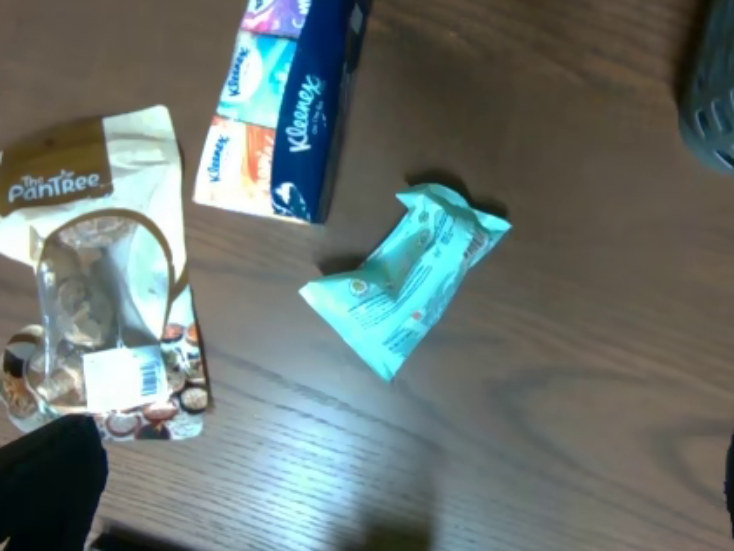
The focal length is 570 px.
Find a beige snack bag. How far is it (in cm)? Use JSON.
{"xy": [65, 203], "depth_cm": 35.4}
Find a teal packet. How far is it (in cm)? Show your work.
Position in the image: (384, 300)
Opposite edges: (343, 337), (472, 208)
Span in the image = √((472 - 343)² + (337 - 208)²) = 182 px
Actual span ≈ 11.6 cm
Depth = focal length × actual span / span in the image = 570 × 11.6 / 182 = 36.3 cm
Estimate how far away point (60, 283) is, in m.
0.348
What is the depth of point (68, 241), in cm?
35.8
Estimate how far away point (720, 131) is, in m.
0.313
